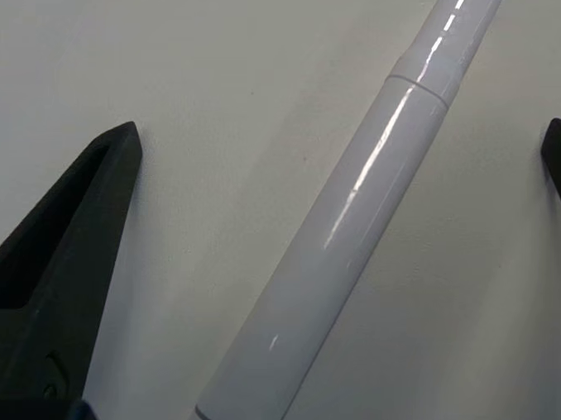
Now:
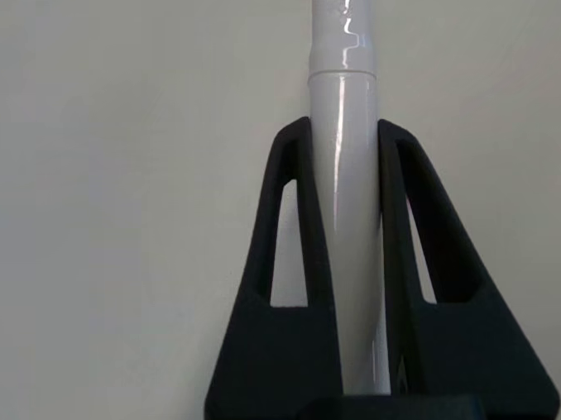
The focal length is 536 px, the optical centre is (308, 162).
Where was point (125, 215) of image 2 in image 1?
hidden
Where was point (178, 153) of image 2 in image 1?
[162, 115]
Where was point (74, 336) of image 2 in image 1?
hidden
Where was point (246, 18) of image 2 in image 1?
out of view
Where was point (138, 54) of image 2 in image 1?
out of view
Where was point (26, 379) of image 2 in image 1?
out of view
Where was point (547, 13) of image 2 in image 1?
out of view
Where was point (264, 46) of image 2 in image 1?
out of view
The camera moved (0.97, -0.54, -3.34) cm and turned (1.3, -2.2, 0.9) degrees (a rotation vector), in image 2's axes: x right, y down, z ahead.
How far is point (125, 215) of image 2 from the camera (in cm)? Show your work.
Same point in image 1: hidden, so can't triangulate
Estimated depth: about 16.7 cm
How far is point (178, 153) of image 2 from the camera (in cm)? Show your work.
Same point in image 1: (162, 115)
Lens distortion: small
Corrected for the turn = (162, 115) rotated by (-1.3, 2.2, -0.9) degrees = (183, 130)
Parallax in y = 130 - 153 = -23 px
Pixels from centre = 130 - 162 = -32 px
Depth = (focal length * move down - pixels from centre * move ahead) / parallax = (536 * (-0.54) - (-32) * (-3.34)) / (-23) = (-289.44 - 106.88) / (-23) = -396.32 / (-23) = 17.2 cm
